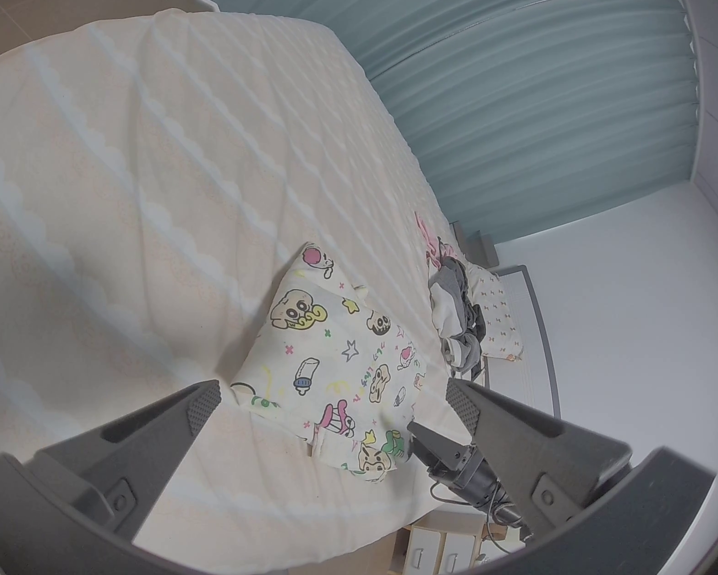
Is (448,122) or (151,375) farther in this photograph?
(448,122)

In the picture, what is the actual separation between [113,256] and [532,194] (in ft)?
7.176

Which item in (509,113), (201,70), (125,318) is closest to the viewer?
(125,318)

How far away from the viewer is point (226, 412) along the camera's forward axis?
0.152 metres

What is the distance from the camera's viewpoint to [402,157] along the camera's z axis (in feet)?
2.991

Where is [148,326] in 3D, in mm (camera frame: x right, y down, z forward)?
(-136, 29, 120)

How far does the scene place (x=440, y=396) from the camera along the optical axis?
0.590 meters

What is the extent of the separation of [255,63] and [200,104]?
18.1 cm

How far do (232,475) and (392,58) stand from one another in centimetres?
156.9

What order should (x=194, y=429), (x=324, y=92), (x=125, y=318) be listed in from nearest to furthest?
(x=194, y=429) → (x=125, y=318) → (x=324, y=92)

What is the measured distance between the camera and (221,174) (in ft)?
0.634

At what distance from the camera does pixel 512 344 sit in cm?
139.4

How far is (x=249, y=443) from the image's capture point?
160mm

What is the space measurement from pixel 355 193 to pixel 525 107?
1466mm

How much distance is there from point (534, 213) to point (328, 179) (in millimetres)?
2064

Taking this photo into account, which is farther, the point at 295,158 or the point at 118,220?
the point at 295,158

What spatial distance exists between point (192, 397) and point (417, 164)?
1346 mm

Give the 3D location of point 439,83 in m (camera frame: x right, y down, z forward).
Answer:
(0.477, -1.103, 1.010)

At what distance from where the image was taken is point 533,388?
1.267m

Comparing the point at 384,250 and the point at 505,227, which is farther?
the point at 505,227

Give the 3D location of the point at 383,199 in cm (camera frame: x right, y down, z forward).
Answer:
(6.1, -21.1, 55.1)

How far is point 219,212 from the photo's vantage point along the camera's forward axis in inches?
7.32

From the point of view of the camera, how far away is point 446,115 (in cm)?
116.6
